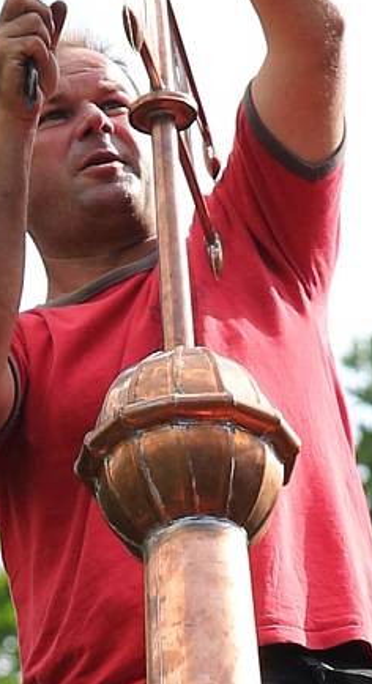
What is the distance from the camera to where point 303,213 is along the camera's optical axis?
5940 mm

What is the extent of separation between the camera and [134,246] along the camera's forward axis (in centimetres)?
716

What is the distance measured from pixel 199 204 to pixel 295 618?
0.74 m

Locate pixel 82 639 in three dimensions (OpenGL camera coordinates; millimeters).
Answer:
(-154, -444, -5323)

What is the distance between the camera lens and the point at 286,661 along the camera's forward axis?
5162mm

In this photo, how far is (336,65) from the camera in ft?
19.1

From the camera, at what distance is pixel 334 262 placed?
624 centimetres

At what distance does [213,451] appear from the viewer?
11.6 feet

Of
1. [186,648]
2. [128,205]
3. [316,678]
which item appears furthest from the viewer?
[128,205]

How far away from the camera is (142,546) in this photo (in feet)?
11.8

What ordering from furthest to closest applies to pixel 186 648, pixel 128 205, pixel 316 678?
pixel 128 205 → pixel 316 678 → pixel 186 648

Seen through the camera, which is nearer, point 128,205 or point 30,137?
point 30,137

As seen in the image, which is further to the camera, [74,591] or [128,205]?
[128,205]

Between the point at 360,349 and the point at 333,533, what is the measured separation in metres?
30.1

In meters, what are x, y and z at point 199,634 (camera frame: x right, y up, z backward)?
(0.01, -0.27, -3.35)

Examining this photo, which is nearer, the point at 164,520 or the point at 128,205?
the point at 164,520

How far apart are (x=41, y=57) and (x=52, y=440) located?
75 cm

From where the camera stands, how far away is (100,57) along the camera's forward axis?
24.8ft

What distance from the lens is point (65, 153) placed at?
7212mm

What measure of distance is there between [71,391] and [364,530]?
549 mm

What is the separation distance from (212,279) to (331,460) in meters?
0.43

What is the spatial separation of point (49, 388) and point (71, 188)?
1.23 metres

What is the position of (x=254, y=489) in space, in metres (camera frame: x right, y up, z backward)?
(0.07, -0.15, -3.57)
